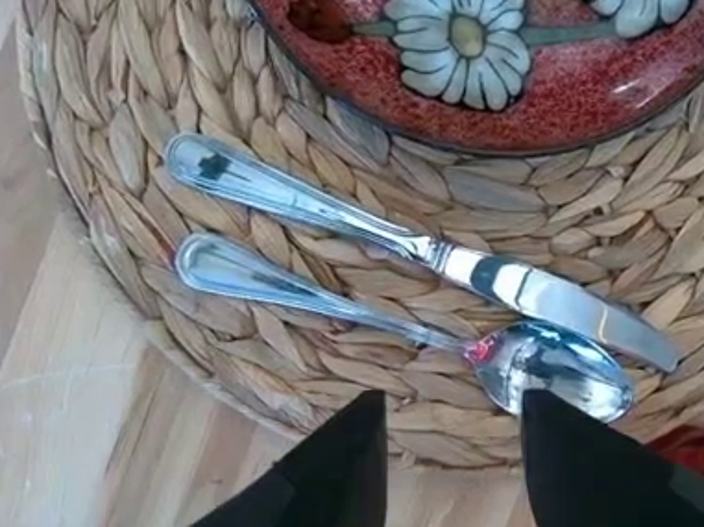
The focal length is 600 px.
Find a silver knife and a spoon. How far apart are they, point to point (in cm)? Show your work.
Silver knife: pixel (209, 165), depth ≈ 23.0 cm
Spoon: pixel (531, 357), depth ≈ 21.8 cm
Difference across the image ≈ 14.1 cm
Depth difference = 23.0 − 21.8 = 1.2 cm
Total distance = √(difference across the image² + depth difference²) = √(14.1² + 1.2²) = 14.2 cm
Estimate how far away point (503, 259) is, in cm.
24.0
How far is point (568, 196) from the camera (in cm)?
24.4
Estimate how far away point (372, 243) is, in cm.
23.9
